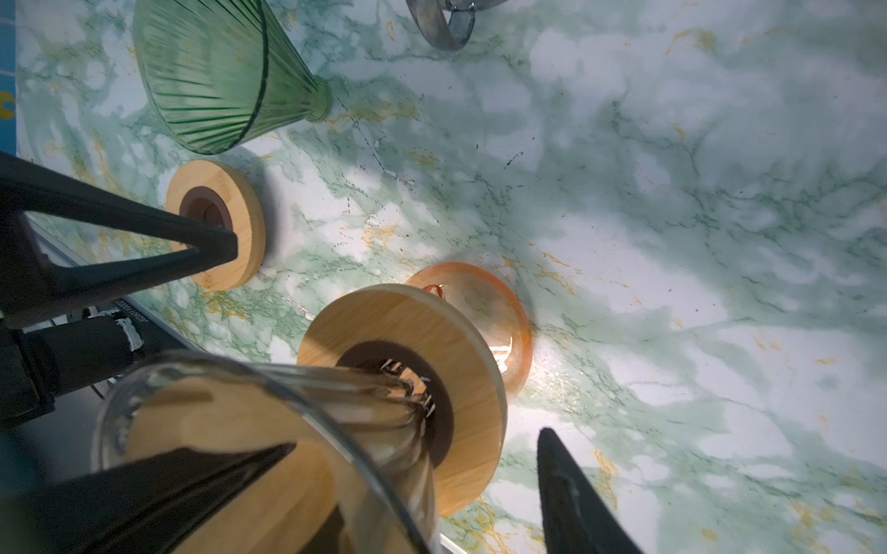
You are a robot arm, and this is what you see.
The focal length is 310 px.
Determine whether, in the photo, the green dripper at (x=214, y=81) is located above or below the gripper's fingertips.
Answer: Above
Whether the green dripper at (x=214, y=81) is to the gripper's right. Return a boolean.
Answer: False
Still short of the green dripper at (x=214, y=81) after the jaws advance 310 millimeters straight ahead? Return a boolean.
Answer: False
